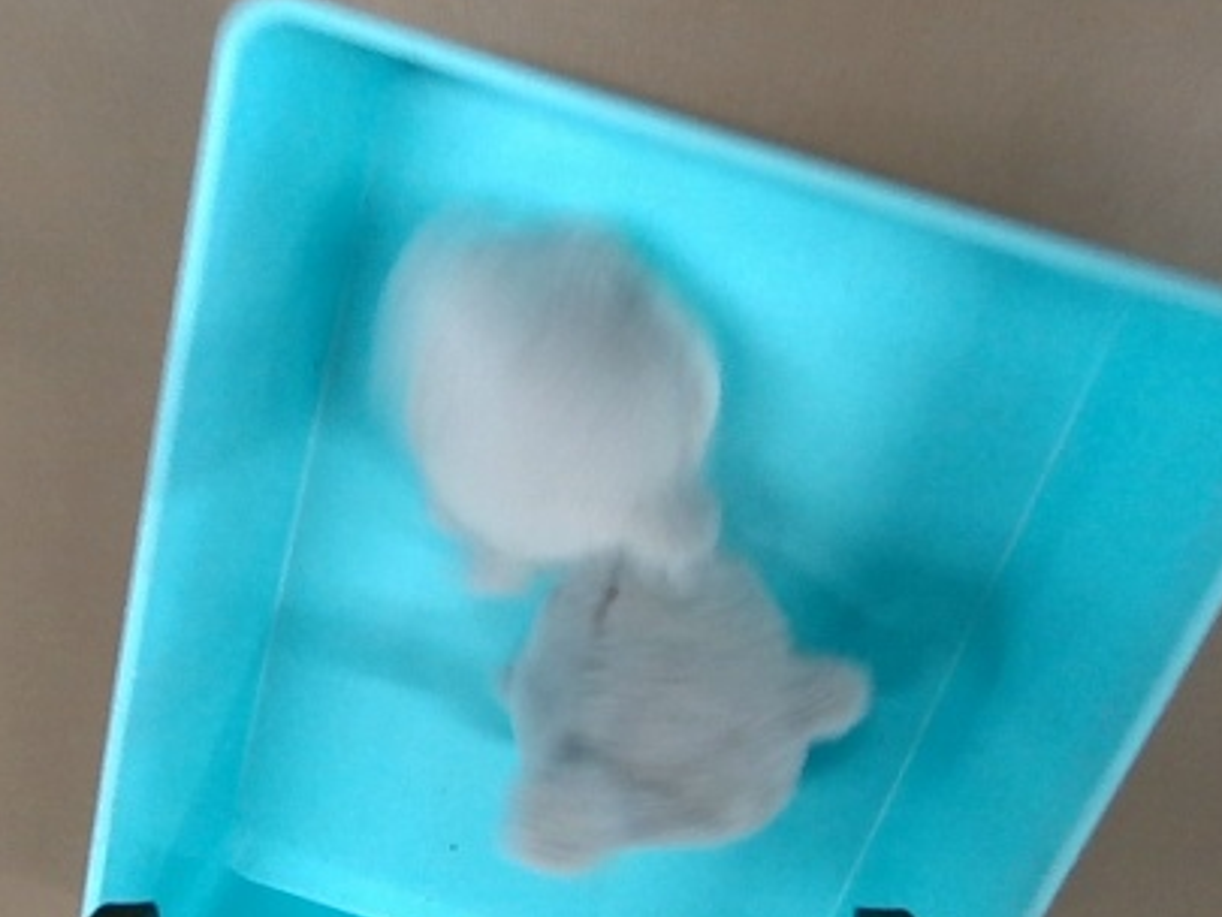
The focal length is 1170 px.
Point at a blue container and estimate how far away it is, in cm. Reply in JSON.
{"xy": [1009, 453], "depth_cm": 34.8}
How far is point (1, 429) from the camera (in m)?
0.379
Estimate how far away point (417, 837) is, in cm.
42.3
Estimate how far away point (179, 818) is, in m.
0.364
